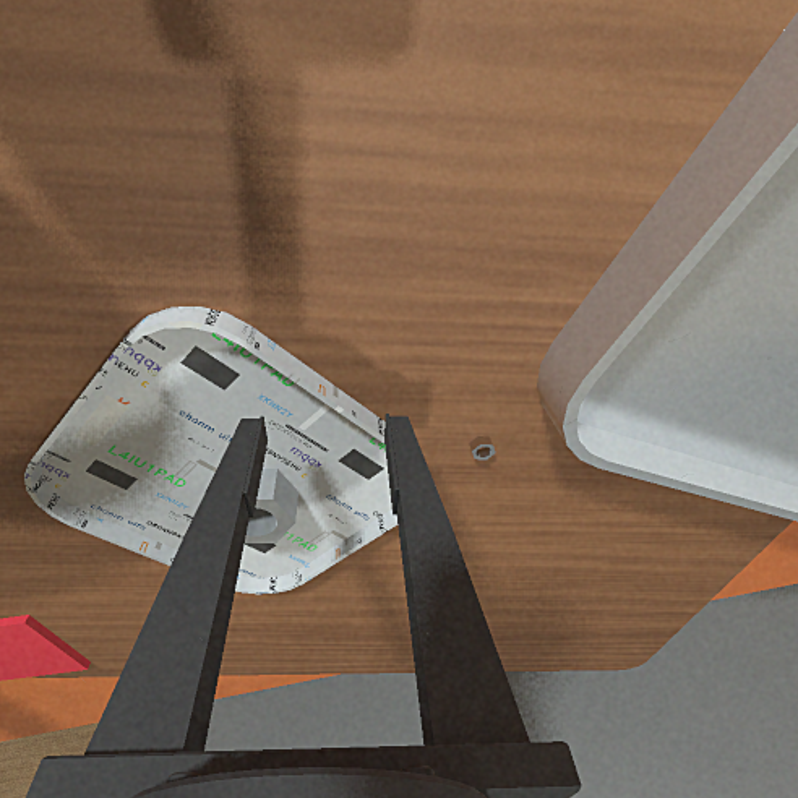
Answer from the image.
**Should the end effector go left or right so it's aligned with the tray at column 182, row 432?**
Left

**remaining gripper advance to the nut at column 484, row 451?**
Approximately 2.5cm

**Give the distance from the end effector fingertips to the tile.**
Approximately 30.5cm

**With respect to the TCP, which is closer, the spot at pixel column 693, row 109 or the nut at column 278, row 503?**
The nut at column 278, row 503

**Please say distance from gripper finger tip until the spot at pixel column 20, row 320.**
Approximately 11.6cm

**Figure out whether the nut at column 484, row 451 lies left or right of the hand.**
Right

